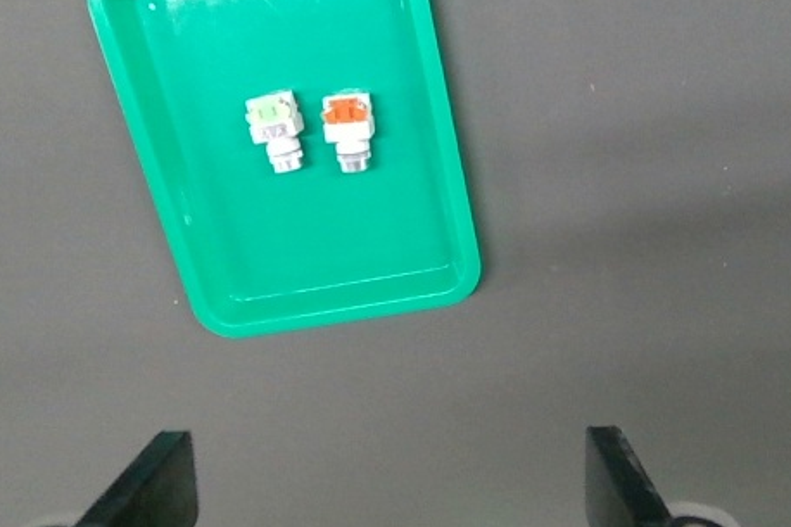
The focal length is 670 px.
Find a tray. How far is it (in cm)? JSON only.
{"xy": [310, 4], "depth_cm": 53.8}
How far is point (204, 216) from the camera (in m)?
0.600
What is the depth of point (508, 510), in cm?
68.6
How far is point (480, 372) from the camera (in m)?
0.636
